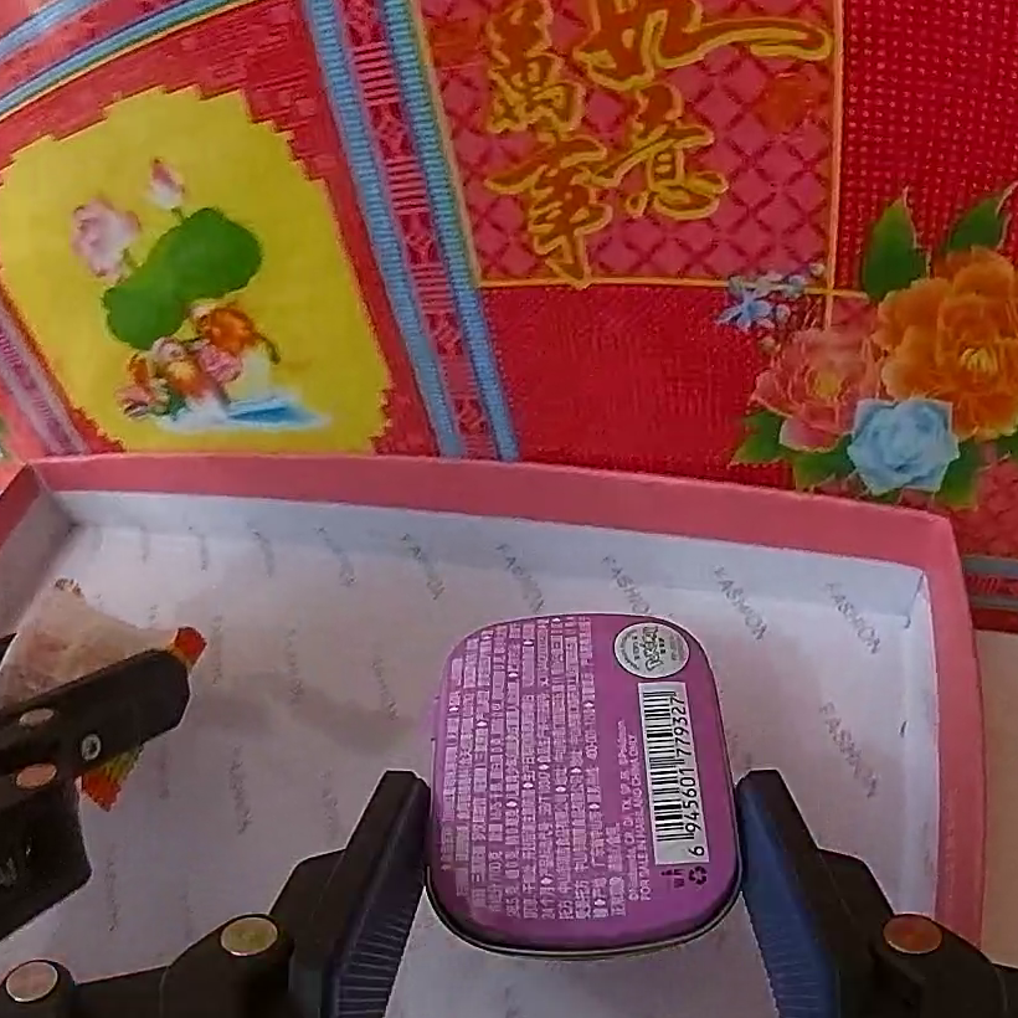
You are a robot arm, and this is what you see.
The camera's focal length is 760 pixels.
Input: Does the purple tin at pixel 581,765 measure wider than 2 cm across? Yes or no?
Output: yes
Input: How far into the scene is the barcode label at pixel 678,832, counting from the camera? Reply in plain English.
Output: It's about 10.8 cm away.
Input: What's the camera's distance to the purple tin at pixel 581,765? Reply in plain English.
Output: Somewhere near 11.5 cm.
